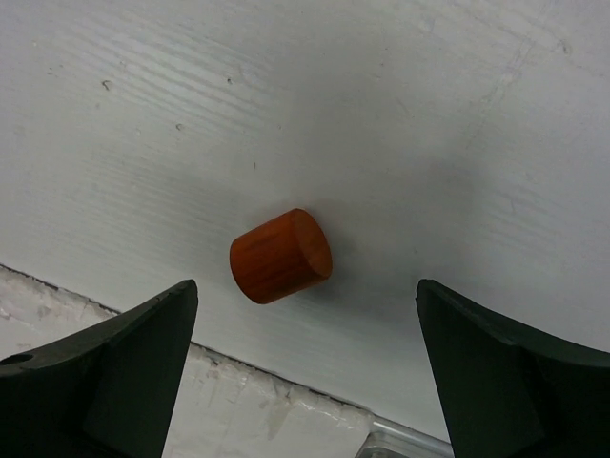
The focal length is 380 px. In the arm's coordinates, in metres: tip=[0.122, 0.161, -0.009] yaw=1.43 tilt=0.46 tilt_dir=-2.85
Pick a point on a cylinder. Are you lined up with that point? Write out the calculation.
Cylinder: at (282, 258)
Spot straight below the gripper: (309, 280)
Gap right in the image: about -0.005 m
Gap up in the image: about 0.021 m
Image right, in the arm's axes = (cos(yaw), sin(yaw)) = (cos(1.43), sin(1.43)) = (0.140, 0.990)
Image up, in the arm's axes = (-sin(yaw), cos(yaw)) = (-0.990, 0.140)
Move = gap right * image right + gap up * image up = -0.005 * (0.140, 0.990) + 0.021 * (-0.990, 0.140) = (-0.021, -0.002) m
Goal = tip + move = (0.122, 0.161) + (-0.021, -0.002) = (0.101, 0.159) m
Distance to move = sqrt((-0.021)^2 + (-0.002)^2) = 0.021 m
Lined up (within 0.02 m)? 0.021 >= 0.02, so no
